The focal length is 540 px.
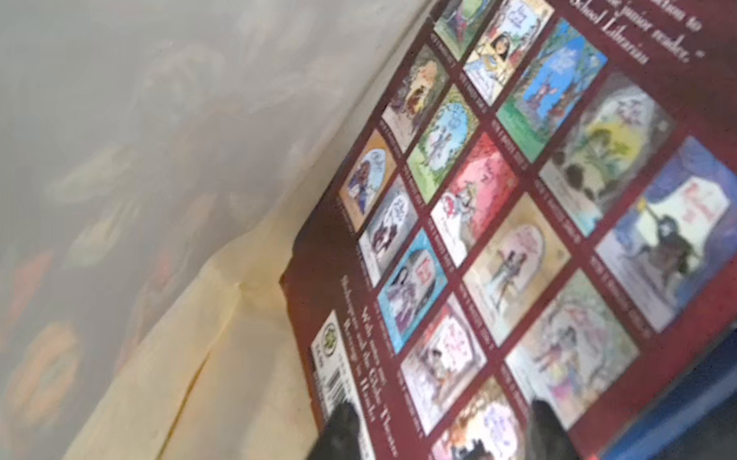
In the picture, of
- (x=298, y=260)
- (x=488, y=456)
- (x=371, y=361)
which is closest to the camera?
(x=488, y=456)

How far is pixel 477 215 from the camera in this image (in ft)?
0.529

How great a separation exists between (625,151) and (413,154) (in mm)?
80

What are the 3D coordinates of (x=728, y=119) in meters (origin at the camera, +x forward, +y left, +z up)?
(0.103, -0.074, 0.021)

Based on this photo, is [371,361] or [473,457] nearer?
[473,457]

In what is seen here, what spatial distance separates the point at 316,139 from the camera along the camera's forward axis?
0.214 m

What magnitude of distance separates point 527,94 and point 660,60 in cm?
3.9

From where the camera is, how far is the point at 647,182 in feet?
0.387

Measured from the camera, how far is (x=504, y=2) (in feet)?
0.507

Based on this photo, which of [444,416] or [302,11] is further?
[444,416]

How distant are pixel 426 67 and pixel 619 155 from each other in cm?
8.1

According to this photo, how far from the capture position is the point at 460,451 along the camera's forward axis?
16.4 centimetres

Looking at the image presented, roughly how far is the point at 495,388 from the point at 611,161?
0.215 ft

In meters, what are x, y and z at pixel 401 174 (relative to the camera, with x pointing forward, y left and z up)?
(0.192, -0.013, 0.020)

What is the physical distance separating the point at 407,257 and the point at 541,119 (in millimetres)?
66

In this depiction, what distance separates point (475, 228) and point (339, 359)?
8.0 cm

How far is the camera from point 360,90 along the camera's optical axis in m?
0.208

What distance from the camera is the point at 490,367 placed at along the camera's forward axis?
0.155 metres

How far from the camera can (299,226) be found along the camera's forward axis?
0.247m

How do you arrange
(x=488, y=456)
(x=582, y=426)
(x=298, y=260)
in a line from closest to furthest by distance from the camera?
1. (x=582, y=426)
2. (x=488, y=456)
3. (x=298, y=260)

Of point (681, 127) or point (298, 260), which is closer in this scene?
point (681, 127)

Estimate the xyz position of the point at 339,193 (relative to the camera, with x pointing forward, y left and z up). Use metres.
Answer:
(0.225, 0.010, 0.015)

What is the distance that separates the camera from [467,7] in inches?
6.64
